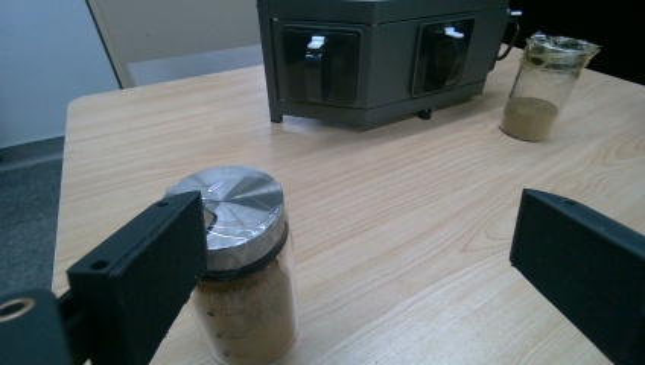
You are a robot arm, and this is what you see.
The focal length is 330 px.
If I'm looking through this camera, how far away is the spot at pixel <119, 206>? A rough figure will do.
0.37 m
If I'm looking through this camera, how far away is the spot at pixel <256, 327>? A rough figure will do.
0.20 m
If I'm looking through this camera, how far away is the spot at pixel <505, 192>? A rough figure will do.
0.39 m
If I'm looking through this camera, how far away is the spot at pixel <175, 29>? A rough figure will do.
1.45 m
